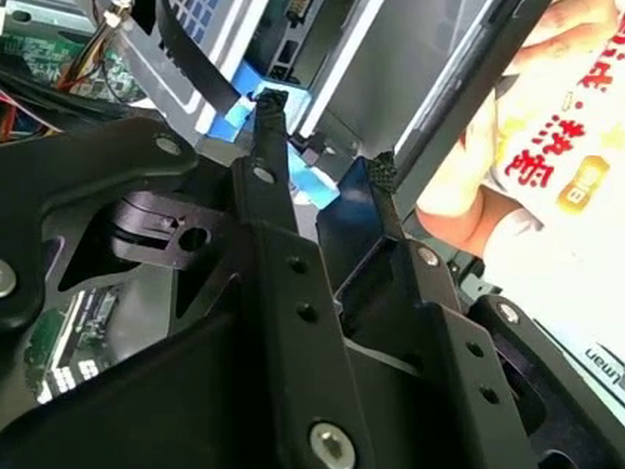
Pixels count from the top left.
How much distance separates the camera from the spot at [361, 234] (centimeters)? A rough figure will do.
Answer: 14
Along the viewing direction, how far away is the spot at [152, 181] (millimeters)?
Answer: 100
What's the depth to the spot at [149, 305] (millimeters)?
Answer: 403
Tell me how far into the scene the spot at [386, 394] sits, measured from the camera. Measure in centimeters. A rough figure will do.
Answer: 9
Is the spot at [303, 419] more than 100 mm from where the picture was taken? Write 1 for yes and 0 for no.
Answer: 0
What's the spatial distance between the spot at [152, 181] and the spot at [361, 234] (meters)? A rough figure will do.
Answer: 0.05
